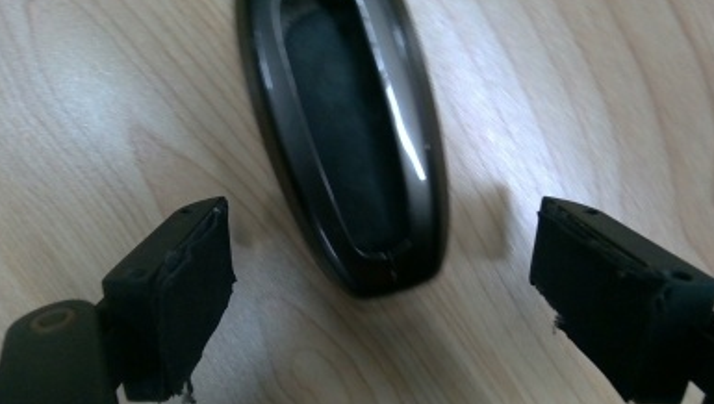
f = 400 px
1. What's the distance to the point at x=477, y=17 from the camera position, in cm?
10.4 cm
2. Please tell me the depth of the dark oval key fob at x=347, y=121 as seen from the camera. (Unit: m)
0.096 m
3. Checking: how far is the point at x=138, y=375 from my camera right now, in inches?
2.5 in
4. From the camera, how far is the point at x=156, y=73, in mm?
105 mm
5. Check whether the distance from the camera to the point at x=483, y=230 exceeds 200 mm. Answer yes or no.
No
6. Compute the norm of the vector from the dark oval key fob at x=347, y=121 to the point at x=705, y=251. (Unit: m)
0.107 m
